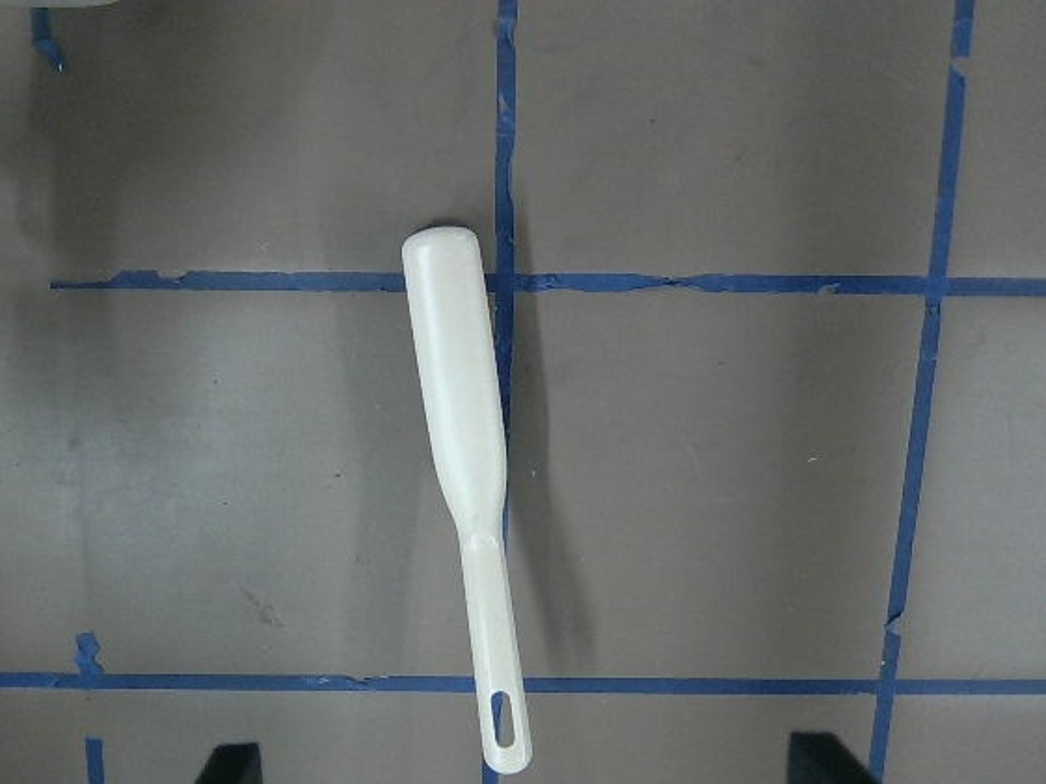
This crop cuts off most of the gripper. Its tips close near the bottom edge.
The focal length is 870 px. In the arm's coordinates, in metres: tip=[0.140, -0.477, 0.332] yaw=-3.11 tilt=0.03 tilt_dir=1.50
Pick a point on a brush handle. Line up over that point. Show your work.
Brush handle: at (443, 269)
Going straight down, the gripper lands at: (480, 481)
Offset right in the picture ≈ -0.017 m
Offset up in the picture ≈ 0.109 m
Picture right, in the arm's axes = (cos(yaw), sin(yaw)) = (cos(-3.11), sin(-3.11)) = (-1.000, -0.032)
Picture up, in the arm's axes = (-sin(yaw), cos(yaw)) = (0.032, -1.000)
Move = offset right * picture right + offset up * picture up = -0.017 * (-1.000, -0.032) + 0.109 * (0.032, -1.000) = (0.020, -0.108) m
Target = tip + move = (0.140, -0.477) + (0.020, -0.108) = (0.160, -0.585) m
Length of the move = sqrt(0.020^2 + (-0.108)^2) = 0.110 m
Already lined up (within 0.02 m)? 0.110 >= 0.02, so no
